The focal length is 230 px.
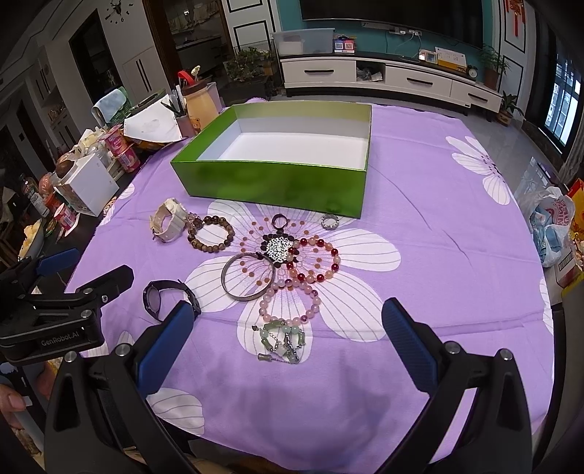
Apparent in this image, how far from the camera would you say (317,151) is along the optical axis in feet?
1.206

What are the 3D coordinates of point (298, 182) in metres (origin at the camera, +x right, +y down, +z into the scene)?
(0.011, -0.063, 0.254)

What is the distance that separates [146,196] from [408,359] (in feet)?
1.536

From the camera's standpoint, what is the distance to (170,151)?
0.475m

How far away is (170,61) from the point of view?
1734 mm

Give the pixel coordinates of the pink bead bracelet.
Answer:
(288, 300)

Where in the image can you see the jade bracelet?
(283, 341)

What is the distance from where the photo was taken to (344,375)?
0.171 m

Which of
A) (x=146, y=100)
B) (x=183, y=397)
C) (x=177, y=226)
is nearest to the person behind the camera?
(x=183, y=397)

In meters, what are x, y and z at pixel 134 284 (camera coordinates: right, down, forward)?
(-0.219, 0.067, 0.260)

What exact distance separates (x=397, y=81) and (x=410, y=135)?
60.94 inches

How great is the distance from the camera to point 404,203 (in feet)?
0.907

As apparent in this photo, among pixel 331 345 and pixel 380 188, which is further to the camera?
pixel 380 188

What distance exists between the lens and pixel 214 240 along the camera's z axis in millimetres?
284

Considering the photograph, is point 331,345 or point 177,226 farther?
point 177,226

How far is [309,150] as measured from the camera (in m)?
0.372

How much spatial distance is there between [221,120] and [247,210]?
214 millimetres

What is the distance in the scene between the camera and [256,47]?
1.519 meters

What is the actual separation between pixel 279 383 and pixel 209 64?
3971 mm
